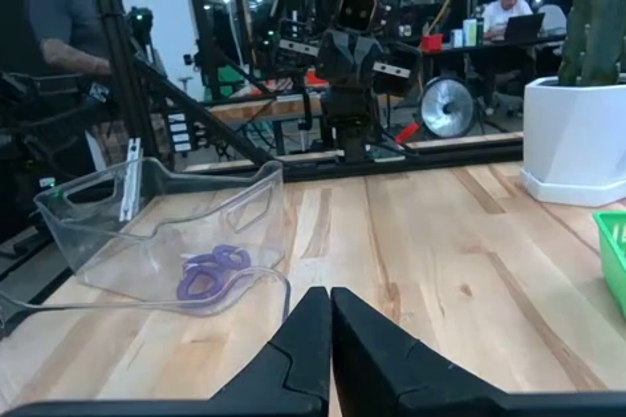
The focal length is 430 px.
[request] Taking max over x of the image's centre point and the plant, which would be picked, the centre or the object?
A) the centre
B) the object
[reply] B
[request] To tow the purple keychain farther from the plant, which way should the robot drag it, right or left?
A) left
B) right
[reply] A
[request] If objects were handed over in order from the top of the image to the bottom, which of the purple keychain or the plant would be handed over first?
A) the purple keychain
B) the plant
[reply] B
[request] Is the purple keychain lost if only the right half of the frame is kept?
A) no
B) yes
[reply] B
[request] Rotate this image 180 degrees: would the purple keychain then appear lower than the plant?
A) no
B) yes
[reply] A
